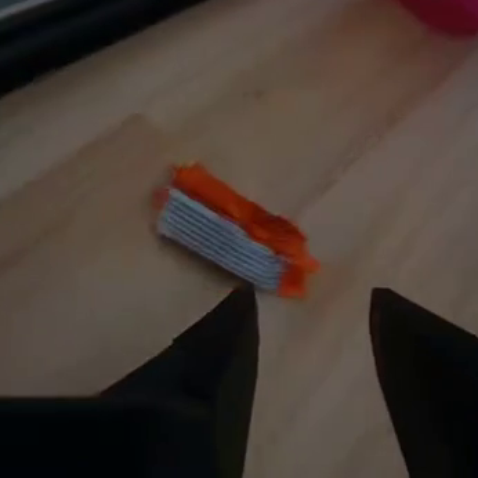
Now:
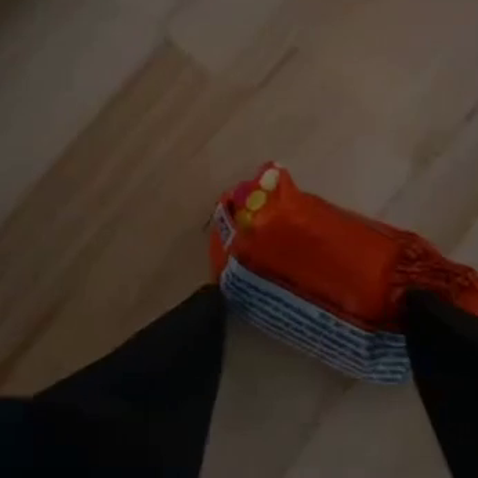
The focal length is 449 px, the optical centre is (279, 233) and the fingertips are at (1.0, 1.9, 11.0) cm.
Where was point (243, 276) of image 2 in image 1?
[178, 197]
